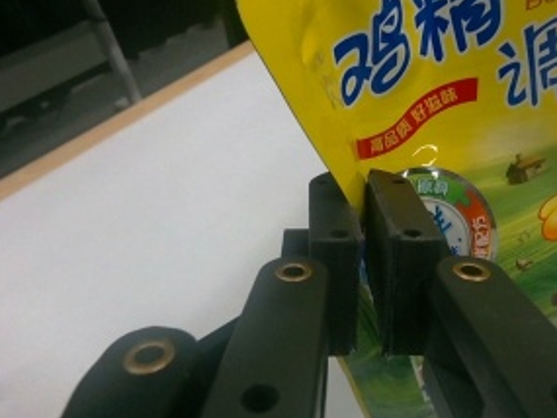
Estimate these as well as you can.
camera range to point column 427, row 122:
11.5 cm.
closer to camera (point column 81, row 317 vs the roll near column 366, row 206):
Can't see any roll.
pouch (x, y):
column 460, row 110
